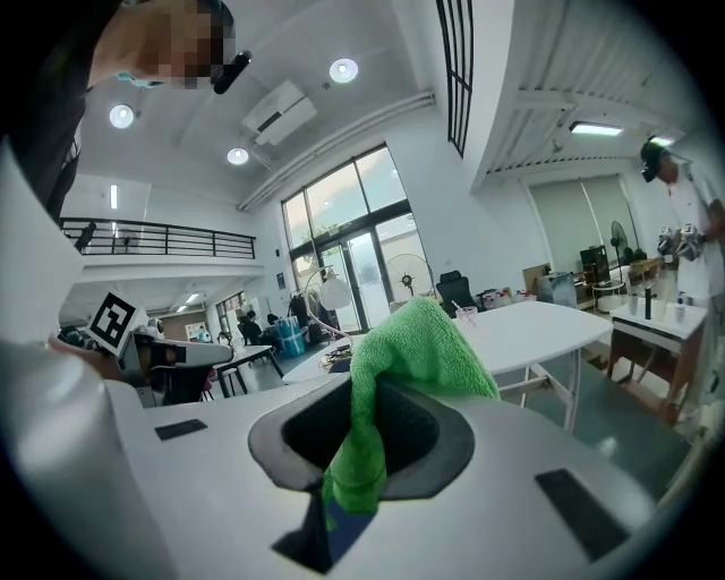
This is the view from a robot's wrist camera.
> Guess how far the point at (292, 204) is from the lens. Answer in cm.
473 cm
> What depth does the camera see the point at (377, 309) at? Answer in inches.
153 in
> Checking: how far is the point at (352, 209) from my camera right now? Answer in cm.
399 cm
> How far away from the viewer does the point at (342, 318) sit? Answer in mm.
4273 mm
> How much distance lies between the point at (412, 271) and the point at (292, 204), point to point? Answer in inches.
160 in
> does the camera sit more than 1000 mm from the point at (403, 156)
yes
